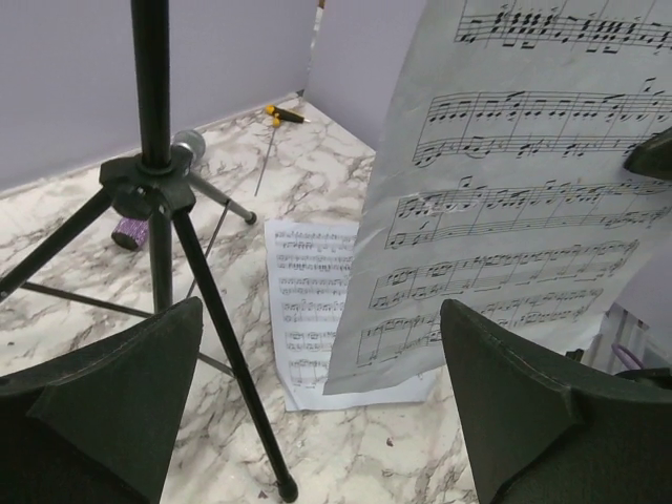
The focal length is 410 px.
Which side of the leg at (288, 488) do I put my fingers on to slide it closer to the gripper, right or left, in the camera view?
left
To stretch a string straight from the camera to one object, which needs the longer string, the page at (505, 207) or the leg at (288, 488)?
the leg
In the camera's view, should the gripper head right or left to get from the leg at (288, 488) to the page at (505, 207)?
right
